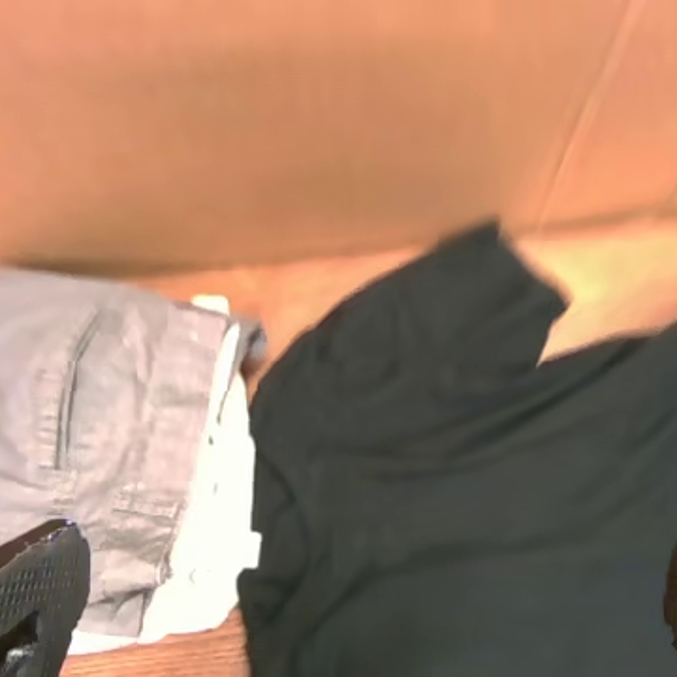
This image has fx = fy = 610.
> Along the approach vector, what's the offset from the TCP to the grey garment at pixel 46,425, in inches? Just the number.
11.5
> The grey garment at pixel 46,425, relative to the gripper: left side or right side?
left
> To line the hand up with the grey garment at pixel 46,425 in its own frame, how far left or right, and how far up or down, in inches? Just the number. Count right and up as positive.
-9.4, -6.9
